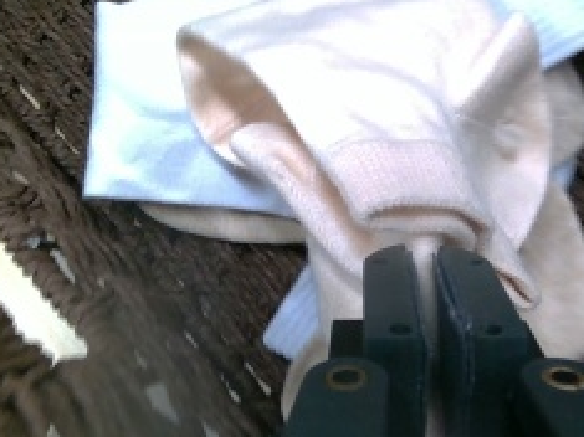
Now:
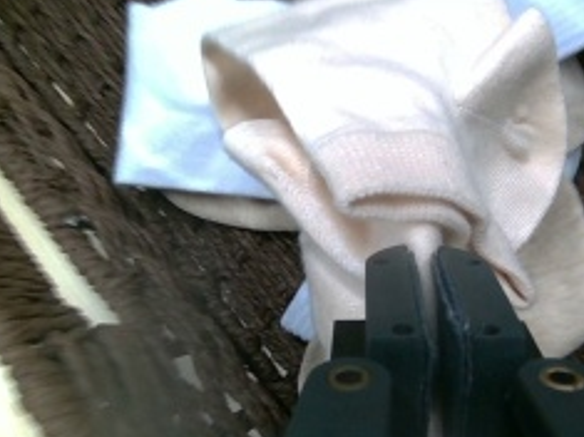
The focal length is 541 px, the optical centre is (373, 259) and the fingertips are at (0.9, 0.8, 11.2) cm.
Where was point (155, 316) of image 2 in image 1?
[126, 342]
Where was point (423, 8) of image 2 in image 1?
[415, 13]
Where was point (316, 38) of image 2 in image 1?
[313, 39]
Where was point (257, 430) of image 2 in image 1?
out of view
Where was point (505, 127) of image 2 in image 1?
[496, 129]
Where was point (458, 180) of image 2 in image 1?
[466, 190]
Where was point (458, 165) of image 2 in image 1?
[463, 173]
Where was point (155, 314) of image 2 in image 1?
[126, 339]
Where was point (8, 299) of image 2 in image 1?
out of view
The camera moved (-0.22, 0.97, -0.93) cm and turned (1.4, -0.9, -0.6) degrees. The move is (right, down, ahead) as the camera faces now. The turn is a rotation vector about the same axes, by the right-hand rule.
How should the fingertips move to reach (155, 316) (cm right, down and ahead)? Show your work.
Match in image 1: (126, 342)
Lens distortion: small
With the camera's turn undone = (126, 342) rotated by (-1.4, 0.9, 0.6) degrees = (134, 352)
Parallax in y = 352 − 316 = 36 px
Pixels from centre = 352 − 259 = 93 px
Depth = (focal length × move down − pixels from centre × move ahead) ÷ parallax = (541 × 0.97 − 93 × (-0.93)) ÷ 36 = (524.77 − (-86.49)) ÷ 36 = 611.26 ÷ 36 = 17.0 cm
Right of the camera = (x − centre x) × depth ÷ focal length = (155 − 373) × 17.0 ÷ 541 = -6.9 cm
Down from the camera = (y − centre y) × depth ÷ focal length = (316 − 259) × 17.0 ÷ 541 = 1.8 cm
From the fingertips = (right, down, depth) − fingertips = (-6.9, 1.8, 17.0) − (0.9, 0.8, 11.2) = (-7.8, 1.0, 5.8) cm
Between the fingers? no
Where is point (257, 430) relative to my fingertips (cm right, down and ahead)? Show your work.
Match in image 1: out of view, so can't triangulate
Depth ≈ 16.2 cm
Right of the camera = (x − centre x) × depth ÷ focal length = (257 − 373) × 16.2 ÷ 541 = -3.5 cm
Down from the camera = (y − centre y) × depth ÷ focal length = (430 − 259) × 16.2 ÷ 541 = 5.1 cm
From the fingertips = (right, down, depth) − fingertips = (-3.5, 5.1, 16.2) − (0.9, 0.8, 11.2) = (-4.4, 4.3, 5.0) cm
Between the fingers? no
